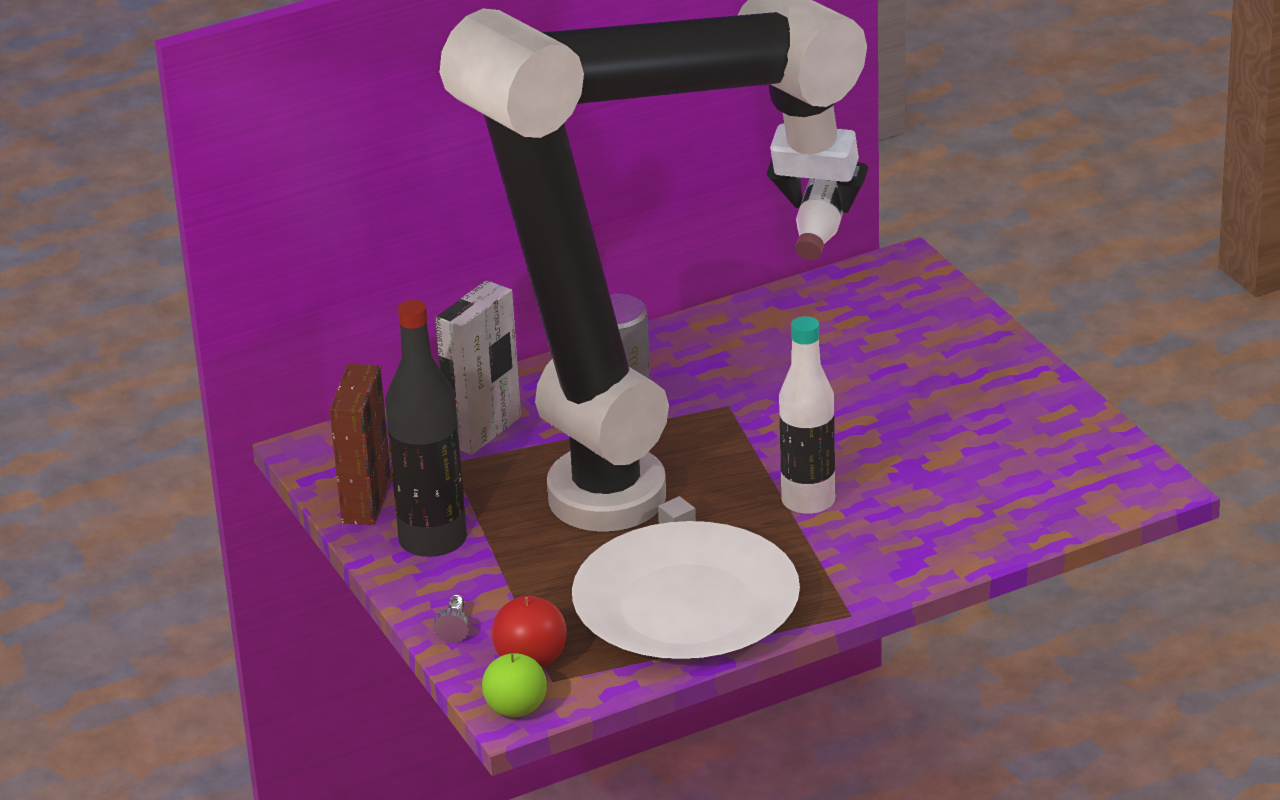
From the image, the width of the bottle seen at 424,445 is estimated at 7 cm.
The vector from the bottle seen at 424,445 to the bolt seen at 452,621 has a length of 20 cm.
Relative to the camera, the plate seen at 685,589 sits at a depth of 393 cm.
